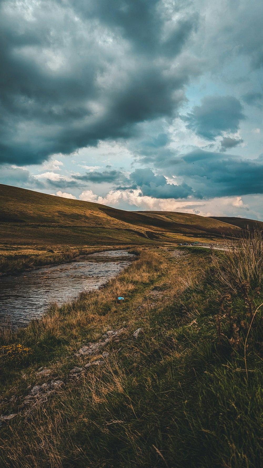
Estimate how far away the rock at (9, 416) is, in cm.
403.9
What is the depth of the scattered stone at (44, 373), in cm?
527.3
